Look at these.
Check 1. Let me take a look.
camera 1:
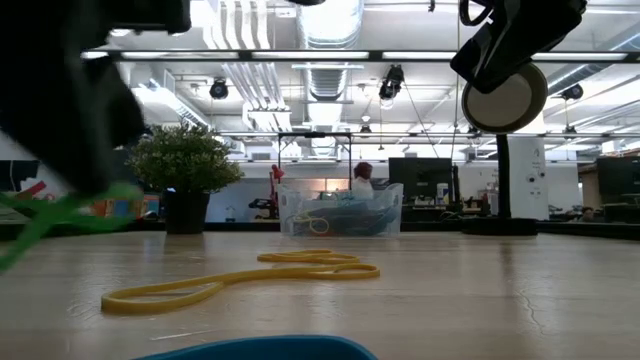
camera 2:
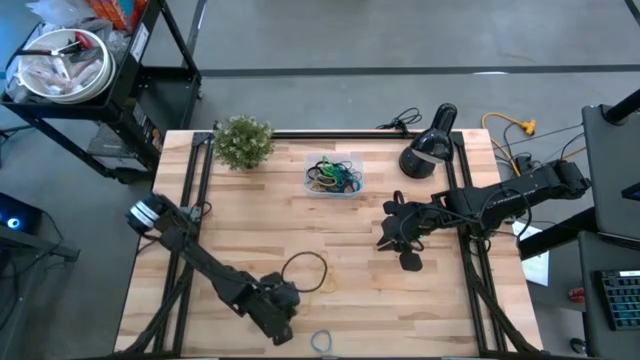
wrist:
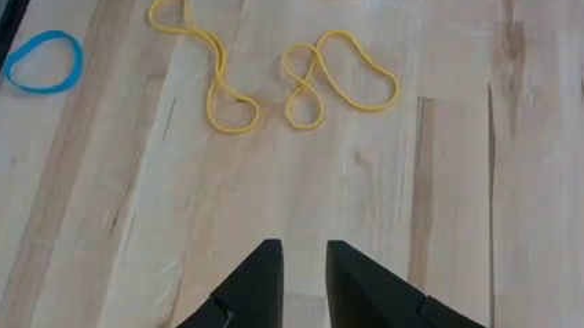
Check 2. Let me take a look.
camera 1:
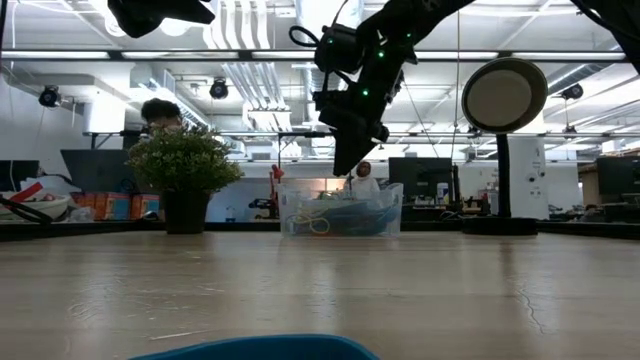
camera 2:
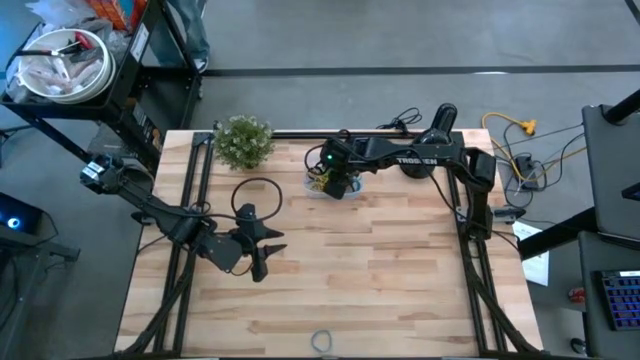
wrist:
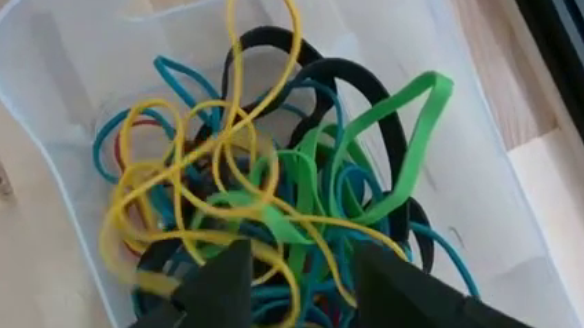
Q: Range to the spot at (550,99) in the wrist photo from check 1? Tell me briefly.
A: I'd say 28.9 cm.
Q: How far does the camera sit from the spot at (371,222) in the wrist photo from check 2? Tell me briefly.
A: 16.5 cm, roughly.
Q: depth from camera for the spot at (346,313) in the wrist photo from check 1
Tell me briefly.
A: Close to 8.7 cm.
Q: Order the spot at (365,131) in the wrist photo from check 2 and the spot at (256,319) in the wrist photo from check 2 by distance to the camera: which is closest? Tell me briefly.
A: The spot at (256,319) in the wrist photo from check 2 is nearer the lens.
